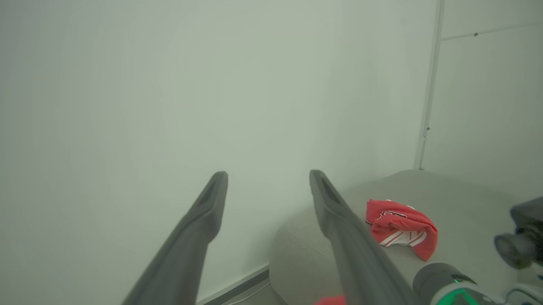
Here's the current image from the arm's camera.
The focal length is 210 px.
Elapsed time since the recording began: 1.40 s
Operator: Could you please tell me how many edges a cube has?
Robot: Twelve edges
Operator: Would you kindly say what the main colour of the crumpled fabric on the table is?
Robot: The crumpled fabric is mainly red.
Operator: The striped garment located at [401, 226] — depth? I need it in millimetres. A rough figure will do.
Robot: 489 mm.
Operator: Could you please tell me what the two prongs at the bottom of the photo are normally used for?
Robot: Gripping and holding objects
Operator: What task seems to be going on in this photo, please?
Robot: A gripper seems to be handling or preparing to handle a piece of fabric on a table.
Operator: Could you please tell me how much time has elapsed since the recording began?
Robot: 1.40 s
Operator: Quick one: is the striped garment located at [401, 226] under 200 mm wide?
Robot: Yes.
